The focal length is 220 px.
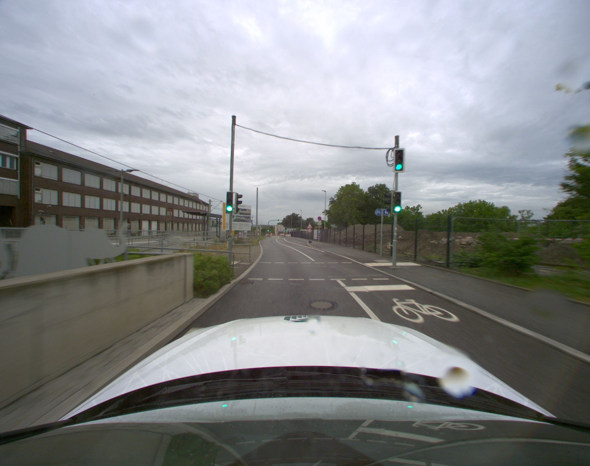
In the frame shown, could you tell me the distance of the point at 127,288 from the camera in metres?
3.07

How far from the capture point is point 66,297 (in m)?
2.28

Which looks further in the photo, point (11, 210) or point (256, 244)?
point (11, 210)

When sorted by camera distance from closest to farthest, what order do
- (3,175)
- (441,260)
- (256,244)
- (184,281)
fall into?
(184,281) → (441,260) → (256,244) → (3,175)

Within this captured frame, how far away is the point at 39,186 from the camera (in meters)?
37.1

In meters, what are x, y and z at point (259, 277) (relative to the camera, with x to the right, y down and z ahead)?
(-1.37, 1.57, 7.63)

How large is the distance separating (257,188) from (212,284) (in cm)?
3871

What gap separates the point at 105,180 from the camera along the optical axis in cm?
4948

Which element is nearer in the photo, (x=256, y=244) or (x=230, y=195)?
(x=230, y=195)

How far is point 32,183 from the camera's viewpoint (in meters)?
36.0

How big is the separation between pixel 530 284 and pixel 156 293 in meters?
8.75

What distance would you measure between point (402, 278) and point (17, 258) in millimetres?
9411

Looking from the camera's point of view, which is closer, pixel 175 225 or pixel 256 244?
pixel 256 244

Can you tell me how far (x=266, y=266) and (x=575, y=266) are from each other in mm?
10140

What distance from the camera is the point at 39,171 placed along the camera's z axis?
37054 mm

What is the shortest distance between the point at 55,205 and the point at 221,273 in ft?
175

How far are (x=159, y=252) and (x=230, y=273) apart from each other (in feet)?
7.11

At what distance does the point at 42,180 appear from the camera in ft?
123

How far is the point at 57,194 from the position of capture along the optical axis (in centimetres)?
3986

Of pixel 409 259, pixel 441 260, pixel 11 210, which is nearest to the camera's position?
pixel 441 260

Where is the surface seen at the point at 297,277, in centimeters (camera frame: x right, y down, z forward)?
(-6, 154, 753)

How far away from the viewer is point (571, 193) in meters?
9.42

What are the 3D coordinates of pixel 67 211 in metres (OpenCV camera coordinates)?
(-43.59, -3.80, 41.45)
